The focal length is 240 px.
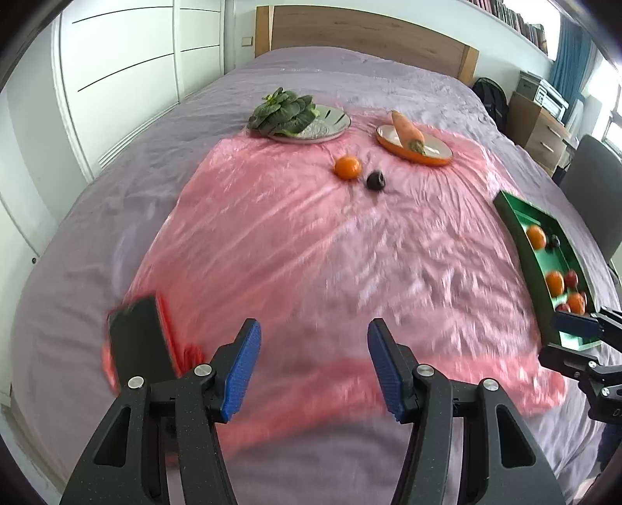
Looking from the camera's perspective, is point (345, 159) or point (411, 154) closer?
point (345, 159)

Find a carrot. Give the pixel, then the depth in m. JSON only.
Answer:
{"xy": [411, 141], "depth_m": 0.382}

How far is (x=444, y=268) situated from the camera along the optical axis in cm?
23.4

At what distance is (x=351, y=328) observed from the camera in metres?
0.191

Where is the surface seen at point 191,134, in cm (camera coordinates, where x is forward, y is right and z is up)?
(38.8, -24.2, 25.8)

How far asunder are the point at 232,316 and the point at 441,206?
0.302m

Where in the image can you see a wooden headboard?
[369,35]

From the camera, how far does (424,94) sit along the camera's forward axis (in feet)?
2.741

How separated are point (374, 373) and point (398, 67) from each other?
1.476 m

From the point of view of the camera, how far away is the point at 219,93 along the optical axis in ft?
1.875

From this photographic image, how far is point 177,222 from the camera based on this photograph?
0.782 feet

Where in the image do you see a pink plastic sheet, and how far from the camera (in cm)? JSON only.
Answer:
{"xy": [311, 248], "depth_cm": 23.5}

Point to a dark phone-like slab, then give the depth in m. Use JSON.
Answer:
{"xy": [138, 345], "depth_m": 0.167}

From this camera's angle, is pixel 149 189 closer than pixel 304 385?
No

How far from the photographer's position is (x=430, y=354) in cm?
17.9

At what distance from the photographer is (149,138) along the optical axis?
392mm

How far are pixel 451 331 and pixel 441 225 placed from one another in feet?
0.474

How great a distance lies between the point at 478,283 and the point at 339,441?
8.60 inches

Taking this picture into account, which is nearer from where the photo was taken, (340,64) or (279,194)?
(279,194)

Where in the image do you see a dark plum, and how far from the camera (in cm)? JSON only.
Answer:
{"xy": [376, 181], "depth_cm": 31.0}

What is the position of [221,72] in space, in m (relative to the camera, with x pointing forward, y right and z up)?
(1.248, -0.668, 1.397)

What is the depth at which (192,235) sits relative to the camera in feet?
0.760
